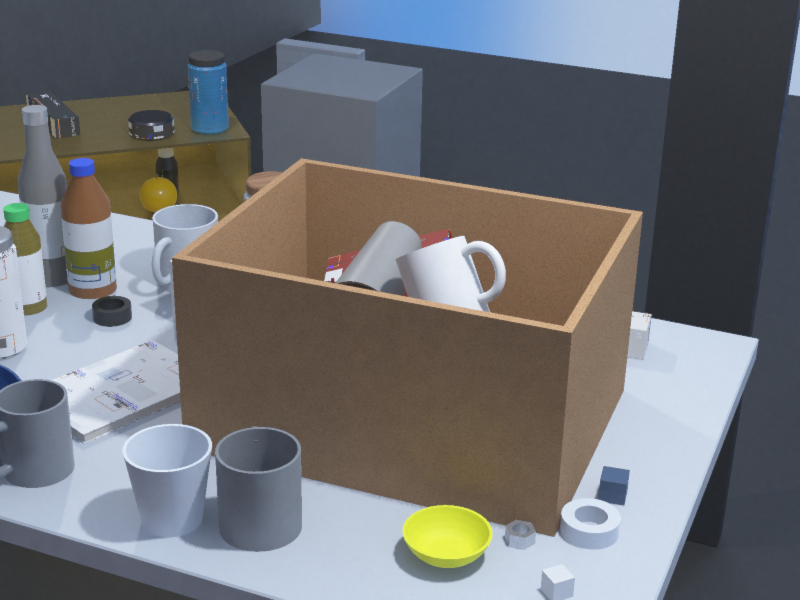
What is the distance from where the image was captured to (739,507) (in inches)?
115.92

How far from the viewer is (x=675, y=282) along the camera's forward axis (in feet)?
8.541

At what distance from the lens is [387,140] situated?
396.7cm

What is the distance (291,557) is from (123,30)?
4134 millimetres

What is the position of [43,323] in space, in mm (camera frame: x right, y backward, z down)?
(-437, -1664, 29)

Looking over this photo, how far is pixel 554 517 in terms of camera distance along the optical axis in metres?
1.282

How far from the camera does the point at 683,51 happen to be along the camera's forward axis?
2.415 m

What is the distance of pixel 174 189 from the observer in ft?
8.668

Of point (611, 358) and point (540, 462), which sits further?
point (611, 358)

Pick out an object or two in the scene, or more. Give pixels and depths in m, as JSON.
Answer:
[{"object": "book", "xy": [121, 390], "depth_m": 1.498}]

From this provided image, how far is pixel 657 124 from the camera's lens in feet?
17.132

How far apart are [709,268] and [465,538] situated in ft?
4.653

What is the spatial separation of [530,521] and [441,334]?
20.6cm

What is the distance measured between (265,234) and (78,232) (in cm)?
31.7

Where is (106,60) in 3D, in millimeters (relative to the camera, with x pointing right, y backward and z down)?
(-1089, -5030, -888)

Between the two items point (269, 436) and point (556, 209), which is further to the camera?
point (556, 209)

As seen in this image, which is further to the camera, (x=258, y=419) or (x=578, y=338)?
(x=258, y=419)

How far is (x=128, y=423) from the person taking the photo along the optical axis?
1458 mm
